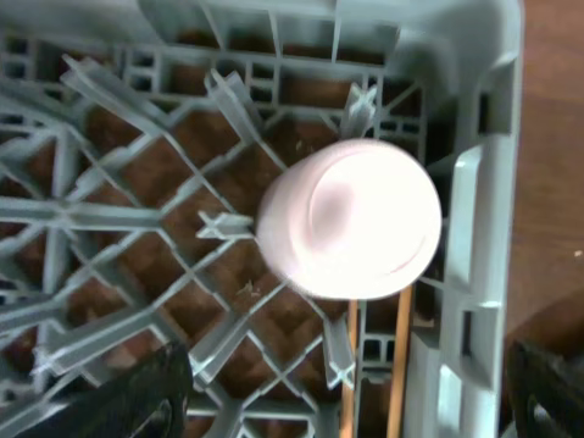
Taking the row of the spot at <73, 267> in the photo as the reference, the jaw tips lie below it.
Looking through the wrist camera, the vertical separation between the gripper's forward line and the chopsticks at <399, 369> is 99 millimeters down.
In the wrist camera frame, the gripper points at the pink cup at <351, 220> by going up.
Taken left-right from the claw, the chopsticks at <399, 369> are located 27 millimeters right.
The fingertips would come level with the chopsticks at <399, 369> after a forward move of 90 millimeters.
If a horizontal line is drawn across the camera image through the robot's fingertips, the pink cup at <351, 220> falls above it.
